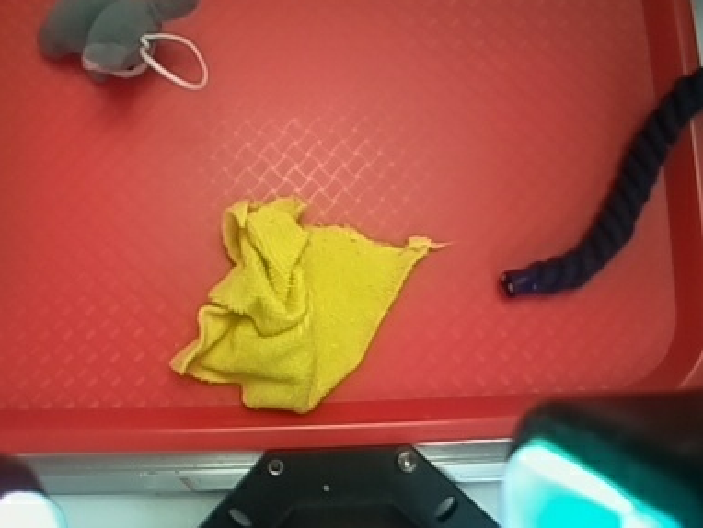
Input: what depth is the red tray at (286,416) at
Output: 11.1 inches
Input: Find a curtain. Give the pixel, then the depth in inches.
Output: Not in the image
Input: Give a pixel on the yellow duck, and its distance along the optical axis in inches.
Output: No yellow duck in this image
